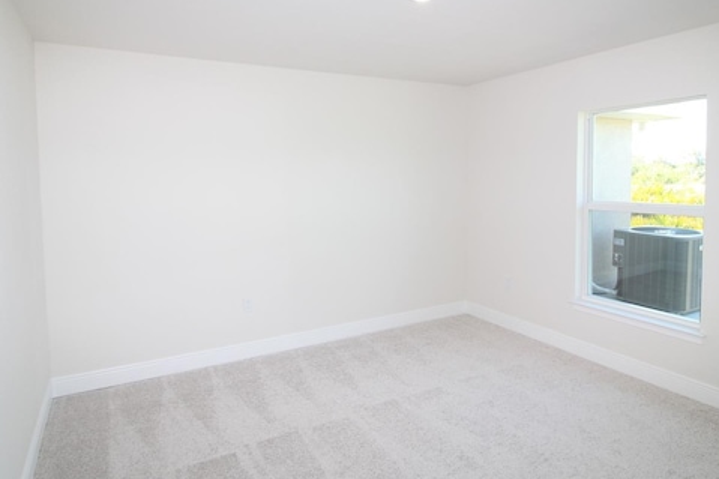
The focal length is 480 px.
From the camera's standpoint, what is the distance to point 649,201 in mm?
3530

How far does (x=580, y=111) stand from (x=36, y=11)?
3780 mm

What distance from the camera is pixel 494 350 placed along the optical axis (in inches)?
163

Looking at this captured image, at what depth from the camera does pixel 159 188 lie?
3583 millimetres

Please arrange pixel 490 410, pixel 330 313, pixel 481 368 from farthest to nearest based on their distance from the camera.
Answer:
1. pixel 330 313
2. pixel 481 368
3. pixel 490 410

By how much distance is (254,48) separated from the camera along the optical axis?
3330 millimetres

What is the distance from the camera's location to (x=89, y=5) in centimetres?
246

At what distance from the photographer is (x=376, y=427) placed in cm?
294

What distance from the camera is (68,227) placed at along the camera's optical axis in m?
3.33

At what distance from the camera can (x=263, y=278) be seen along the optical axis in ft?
13.4

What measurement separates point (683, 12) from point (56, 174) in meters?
4.08

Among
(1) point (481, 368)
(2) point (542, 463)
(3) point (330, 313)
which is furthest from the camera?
(3) point (330, 313)

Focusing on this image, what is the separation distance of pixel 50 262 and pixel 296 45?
2266 mm

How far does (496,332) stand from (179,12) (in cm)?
373

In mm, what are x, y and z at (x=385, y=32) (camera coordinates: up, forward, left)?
(1332, 2983, -164)

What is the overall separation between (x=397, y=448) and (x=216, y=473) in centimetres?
96

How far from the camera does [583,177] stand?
3.94 m

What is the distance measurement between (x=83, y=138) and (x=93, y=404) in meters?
1.81

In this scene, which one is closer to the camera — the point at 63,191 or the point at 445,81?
the point at 63,191

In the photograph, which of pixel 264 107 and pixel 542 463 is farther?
pixel 264 107

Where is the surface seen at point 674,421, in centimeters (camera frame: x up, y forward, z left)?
(-109, 296, -191)

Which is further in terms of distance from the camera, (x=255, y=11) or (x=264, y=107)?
(x=264, y=107)

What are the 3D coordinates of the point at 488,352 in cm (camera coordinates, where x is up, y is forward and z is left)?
(-95, 411, -110)
